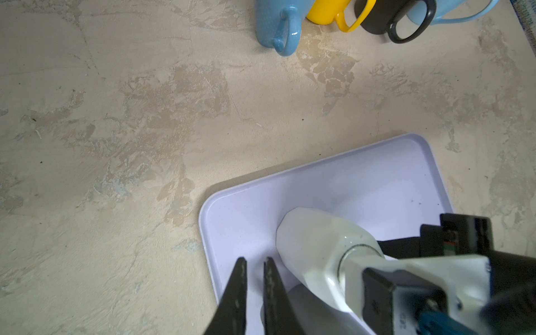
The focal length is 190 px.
Query: Which direction, right or left, do you sweep the yellow cup seen at (326, 12) to get it closer to the gripper, as the camera sees it?
Result: left
Query: One statement says the matt black mug seen at (388, 12) is right of the image centre; another says it is left. Which should be rejected, the first or the second?
Result: the second
Query: Which vertical edge of the frame is not the closest one to the lavender tray seen at (378, 185), right or left?
Result: left
